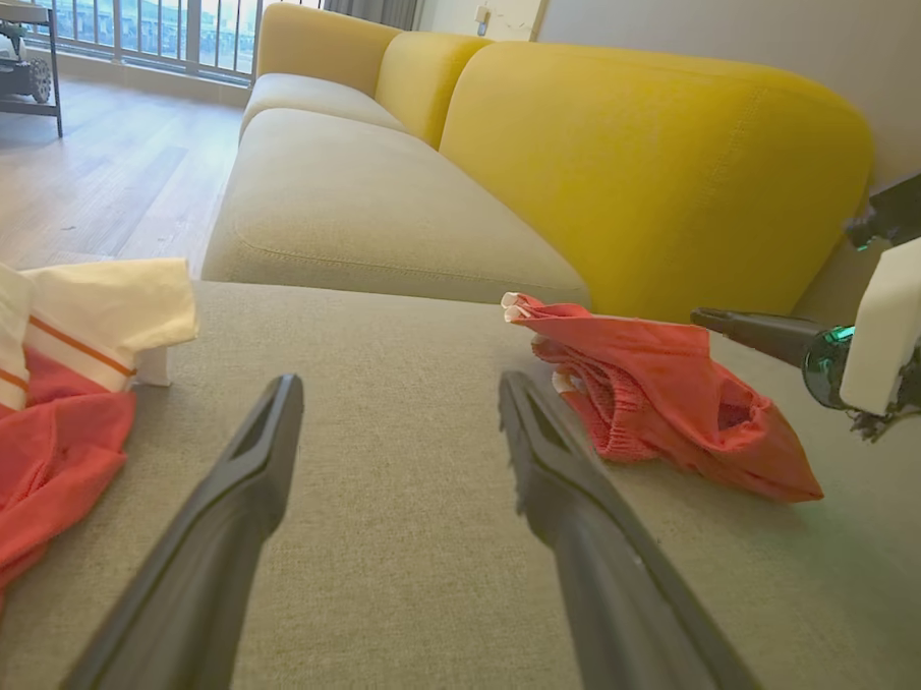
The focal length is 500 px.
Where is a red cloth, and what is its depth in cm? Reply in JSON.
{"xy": [666, 408], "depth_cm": 29.1}
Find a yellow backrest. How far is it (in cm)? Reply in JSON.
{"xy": [679, 164], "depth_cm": 68.4}
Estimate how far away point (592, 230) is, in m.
0.834
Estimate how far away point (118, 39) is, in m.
3.243
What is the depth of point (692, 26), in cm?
106.9
